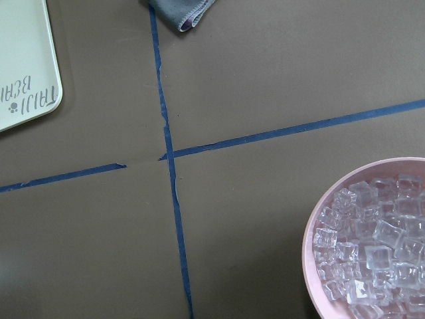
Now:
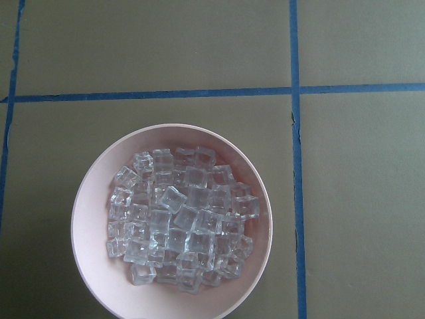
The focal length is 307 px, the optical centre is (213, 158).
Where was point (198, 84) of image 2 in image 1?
[362, 105]
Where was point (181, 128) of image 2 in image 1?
[400, 161]
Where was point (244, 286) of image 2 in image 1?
out of view
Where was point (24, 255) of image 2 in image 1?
[218, 305]
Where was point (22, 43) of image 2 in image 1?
[168, 99]
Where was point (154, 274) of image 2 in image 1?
[380, 313]
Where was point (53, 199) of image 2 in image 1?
[235, 245]
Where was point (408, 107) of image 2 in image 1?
out of view
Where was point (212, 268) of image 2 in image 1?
out of view
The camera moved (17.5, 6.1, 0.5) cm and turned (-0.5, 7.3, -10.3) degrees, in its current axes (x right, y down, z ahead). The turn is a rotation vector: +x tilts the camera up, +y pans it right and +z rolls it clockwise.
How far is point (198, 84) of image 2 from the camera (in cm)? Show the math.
Match in image 1: (362, 105)
Lens distortion: small
Without the rotation = (362, 105) rotated by (0.5, -7.3, 10.3) degrees = (323, 128)
Shift in x = 323 - 198 = 125 px
Pixels from centre = 323 - 213 = 110 px
Depth = (focal length * move right - pixels from centre * move ahead) / shift = (307 * 17.5 - 110 * 0.5) / 125 = (5372.5 - 55) / 125 = 5317.5 / 125 = 42.5 cm
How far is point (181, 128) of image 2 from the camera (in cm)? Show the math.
Match in image 1: (400, 161)
Lens distortion: small
Without the rotation = (400, 161) rotated by (0.5, -7.3, 10.3) degrees = (347, 186)
Shift in x = 347 - 181 = 166 px
Pixels from centre = 347 - 213 = 134 px
Depth = (focal length * move right - pixels from centre * move ahead) / shift = (307 * 17.5 - 134 * 0.5) / 166 = (5372.5 - 67) / 166 = 5305.5 / 166 = 32.0 cm
